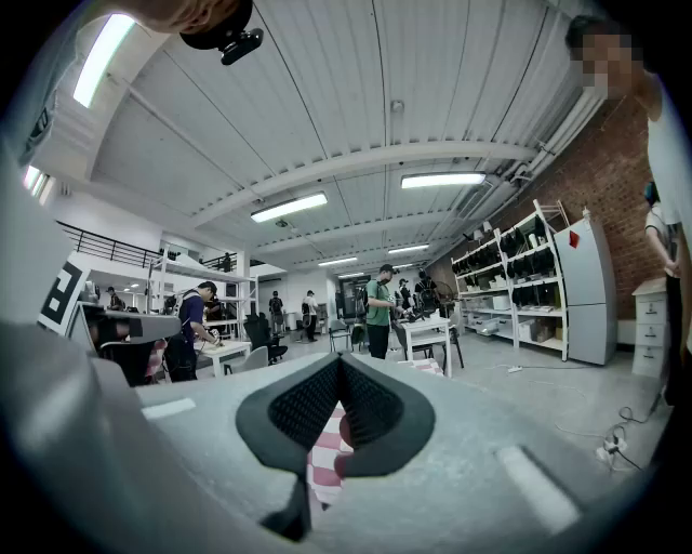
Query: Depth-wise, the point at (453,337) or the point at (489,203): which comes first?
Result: the point at (453,337)
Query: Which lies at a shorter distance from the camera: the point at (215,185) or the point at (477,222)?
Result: the point at (215,185)
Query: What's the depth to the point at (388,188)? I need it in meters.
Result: 2.41 metres
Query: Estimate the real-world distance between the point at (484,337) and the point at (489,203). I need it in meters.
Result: 2.70 metres
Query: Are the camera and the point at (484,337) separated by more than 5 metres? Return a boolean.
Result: false
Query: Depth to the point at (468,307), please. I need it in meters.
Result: 3.34 metres
